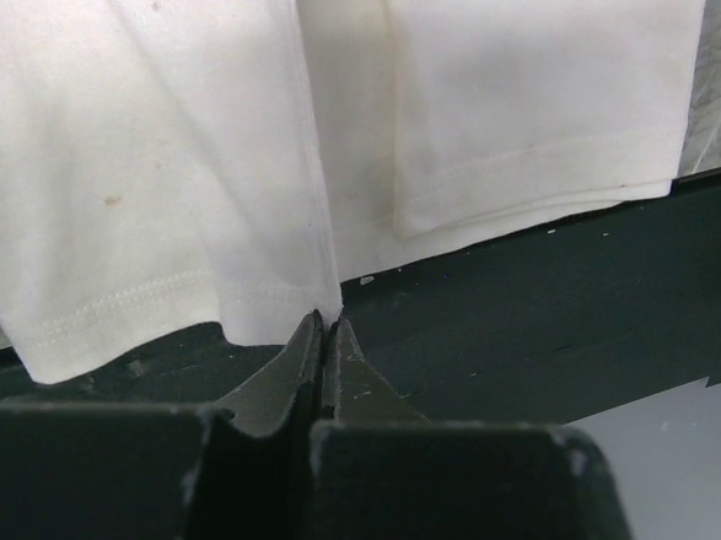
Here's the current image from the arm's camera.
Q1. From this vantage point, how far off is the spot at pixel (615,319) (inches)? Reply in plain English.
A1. The estimated depth of the spot at pixel (615,319) from the camera is 9.0 in.

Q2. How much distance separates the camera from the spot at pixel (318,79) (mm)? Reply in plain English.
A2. Along the camera's viewing axis, the spot at pixel (318,79) is 143 mm out.

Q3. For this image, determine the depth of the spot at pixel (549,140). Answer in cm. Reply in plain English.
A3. The estimated depth of the spot at pixel (549,140) from the camera is 17.2 cm.

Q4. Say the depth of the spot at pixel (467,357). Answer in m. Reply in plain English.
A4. Looking through the camera, the spot at pixel (467,357) is about 0.214 m away.

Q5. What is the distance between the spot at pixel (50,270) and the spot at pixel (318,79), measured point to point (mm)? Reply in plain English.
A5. The segment joining the spot at pixel (50,270) and the spot at pixel (318,79) has a length of 102 mm.

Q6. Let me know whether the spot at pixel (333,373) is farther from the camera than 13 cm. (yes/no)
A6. No.

